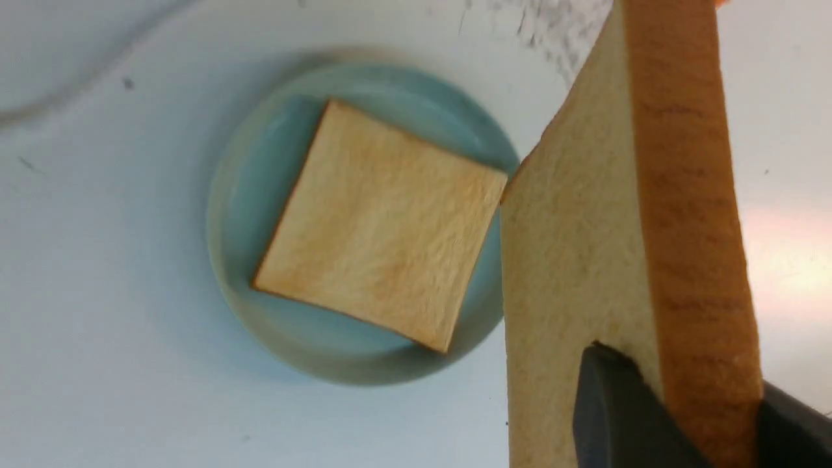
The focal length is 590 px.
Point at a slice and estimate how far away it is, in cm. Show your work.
Position in the image: (374, 252)
Opposite edges: (293, 193), (476, 257)
Size in the image = √((476 − 293)² + (257 − 193)²) = 194 px
Real size ≈ 10.4 cm
Distance = focal length × real size ÷ size in the image = 590 × 10.4 ÷ 194 = 31.6 cm
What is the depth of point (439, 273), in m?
0.319
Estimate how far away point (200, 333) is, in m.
0.296
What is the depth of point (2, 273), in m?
0.265
